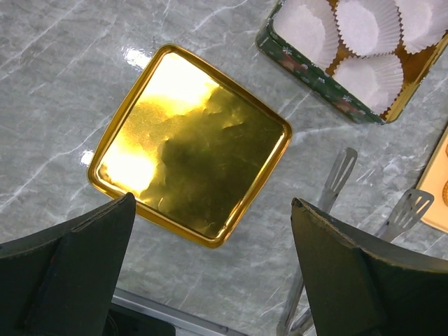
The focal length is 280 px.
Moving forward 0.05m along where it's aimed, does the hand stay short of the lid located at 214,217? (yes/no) Yes
